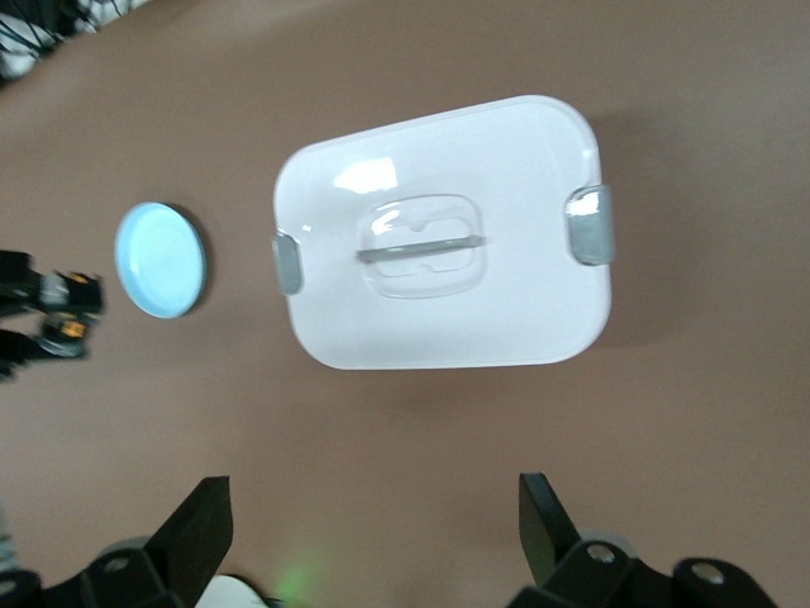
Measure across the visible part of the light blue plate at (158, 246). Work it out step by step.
True size ≈ 18.8 cm
Edges: (160, 203), (160, 317)
Apparent size = 317 − 203 = 114 px
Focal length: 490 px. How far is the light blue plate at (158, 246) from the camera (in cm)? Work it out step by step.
Distance = focal length × true size / apparent size = 490 × 18.8 / 114 = 80.8 cm
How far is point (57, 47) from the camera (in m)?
0.83
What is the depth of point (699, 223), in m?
0.52
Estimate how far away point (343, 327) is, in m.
0.52
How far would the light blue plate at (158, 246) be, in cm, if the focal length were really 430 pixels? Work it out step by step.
Distance = focal length × true size / apparent size = 430 × 18.8 / 114 = 70.9 cm
